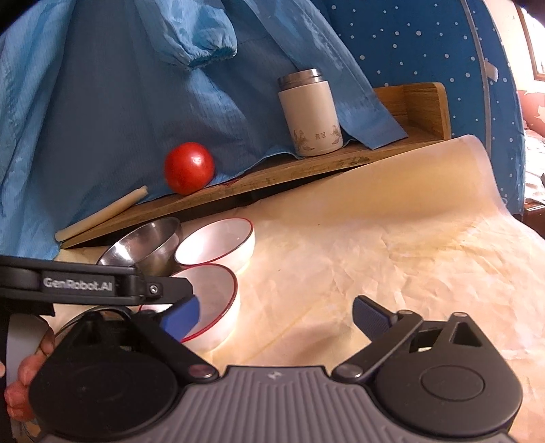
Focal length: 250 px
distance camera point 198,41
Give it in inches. Roughly 8.2 inches from the viewpoint.
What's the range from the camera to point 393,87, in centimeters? It's 31.0 centimeters away.
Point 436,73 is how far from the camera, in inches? Around 10.9 inches.
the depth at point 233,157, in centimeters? The camera is 35.3 centimeters from point 233,157.
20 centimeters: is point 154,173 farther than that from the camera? Yes
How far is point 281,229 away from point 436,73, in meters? That's roughly 0.352 meters.
